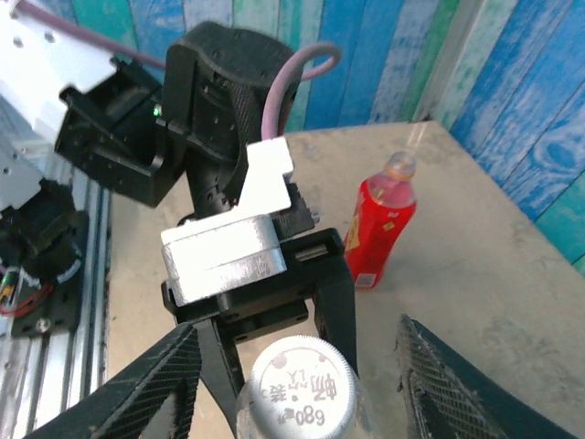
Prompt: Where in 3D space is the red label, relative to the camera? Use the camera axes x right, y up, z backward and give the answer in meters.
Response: [0.097, -0.010, -0.411]

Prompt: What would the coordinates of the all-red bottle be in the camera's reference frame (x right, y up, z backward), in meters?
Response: [0.103, 0.017, -0.390]

